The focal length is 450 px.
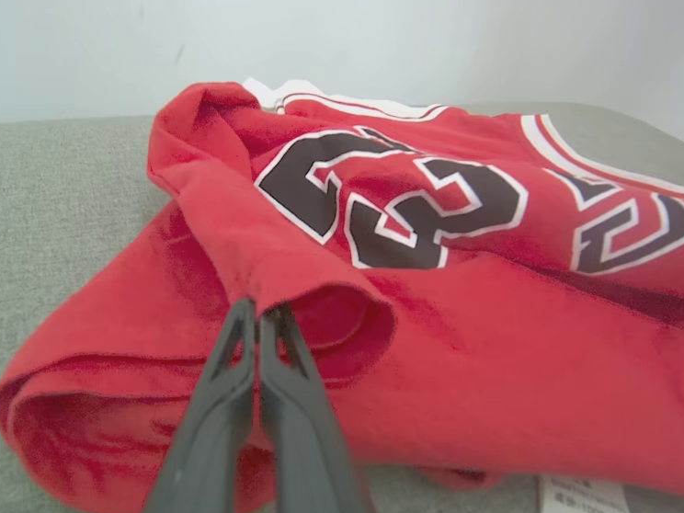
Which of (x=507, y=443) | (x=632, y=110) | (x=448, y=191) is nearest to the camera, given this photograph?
(x=507, y=443)

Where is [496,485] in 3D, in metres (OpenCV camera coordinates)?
(0.045, 0.067, 0.134)

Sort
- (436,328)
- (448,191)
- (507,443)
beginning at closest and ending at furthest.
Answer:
1. (507,443)
2. (436,328)
3. (448,191)

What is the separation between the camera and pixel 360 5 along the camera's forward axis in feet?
1.597

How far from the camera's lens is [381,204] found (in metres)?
0.188

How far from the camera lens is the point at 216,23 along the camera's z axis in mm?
415

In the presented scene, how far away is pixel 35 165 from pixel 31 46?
0.717 ft

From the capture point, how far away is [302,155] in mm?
207

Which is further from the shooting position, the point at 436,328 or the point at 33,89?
the point at 33,89

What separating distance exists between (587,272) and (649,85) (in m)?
0.791

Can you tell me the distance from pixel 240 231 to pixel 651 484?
0.436ft

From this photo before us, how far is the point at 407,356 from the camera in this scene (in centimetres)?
14.1

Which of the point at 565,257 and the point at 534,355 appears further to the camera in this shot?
the point at 565,257

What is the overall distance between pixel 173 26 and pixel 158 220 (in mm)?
319

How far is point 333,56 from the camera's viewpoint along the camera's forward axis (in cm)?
50.2

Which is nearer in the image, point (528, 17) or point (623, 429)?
point (623, 429)

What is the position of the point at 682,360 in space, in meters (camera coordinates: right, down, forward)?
(0.122, 0.038, 0.180)

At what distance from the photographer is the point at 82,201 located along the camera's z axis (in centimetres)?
18.0

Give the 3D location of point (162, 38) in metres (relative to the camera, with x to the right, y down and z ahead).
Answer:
(-0.161, -0.199, 0.395)

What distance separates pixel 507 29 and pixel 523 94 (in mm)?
107

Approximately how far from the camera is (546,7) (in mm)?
618

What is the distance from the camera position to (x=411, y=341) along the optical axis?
5.83 inches

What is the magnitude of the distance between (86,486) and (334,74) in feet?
1.628
